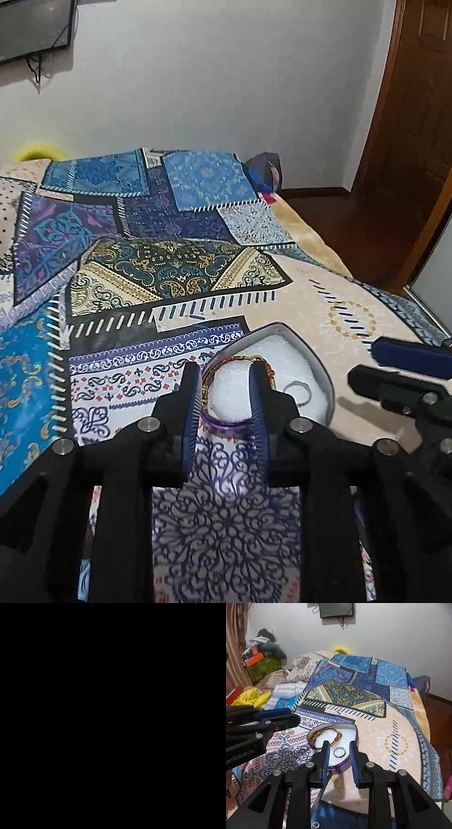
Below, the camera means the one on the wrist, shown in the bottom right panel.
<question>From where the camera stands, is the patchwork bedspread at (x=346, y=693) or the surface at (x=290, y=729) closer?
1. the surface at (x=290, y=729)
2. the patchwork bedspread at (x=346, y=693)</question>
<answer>1</answer>
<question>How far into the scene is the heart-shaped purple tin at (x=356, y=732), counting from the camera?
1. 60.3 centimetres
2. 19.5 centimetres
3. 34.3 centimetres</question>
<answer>2</answer>
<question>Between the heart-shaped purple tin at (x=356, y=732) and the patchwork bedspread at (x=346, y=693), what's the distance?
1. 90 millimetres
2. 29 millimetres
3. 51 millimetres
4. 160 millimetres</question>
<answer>4</answer>
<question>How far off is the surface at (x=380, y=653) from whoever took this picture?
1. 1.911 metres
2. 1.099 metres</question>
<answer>2</answer>
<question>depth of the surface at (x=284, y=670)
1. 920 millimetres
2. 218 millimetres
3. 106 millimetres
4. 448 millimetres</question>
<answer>1</answer>
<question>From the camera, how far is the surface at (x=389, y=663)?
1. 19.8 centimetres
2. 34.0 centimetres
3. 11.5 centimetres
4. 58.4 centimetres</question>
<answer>4</answer>
